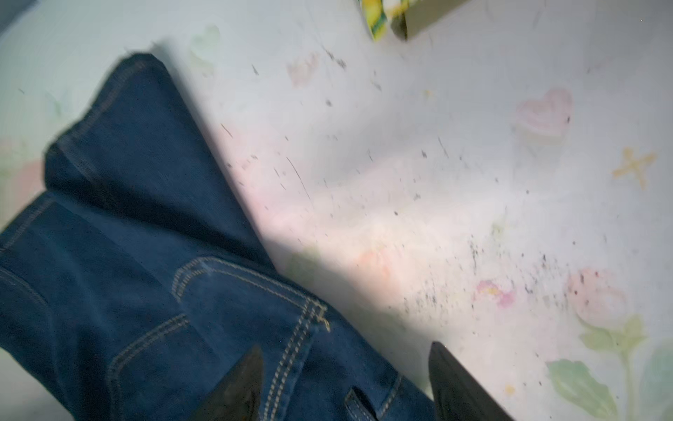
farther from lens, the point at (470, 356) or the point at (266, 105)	point at (266, 105)
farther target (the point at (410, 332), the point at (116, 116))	point at (116, 116)
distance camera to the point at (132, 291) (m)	0.24
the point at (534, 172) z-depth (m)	0.18
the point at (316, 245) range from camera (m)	0.22
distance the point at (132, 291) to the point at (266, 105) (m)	0.22
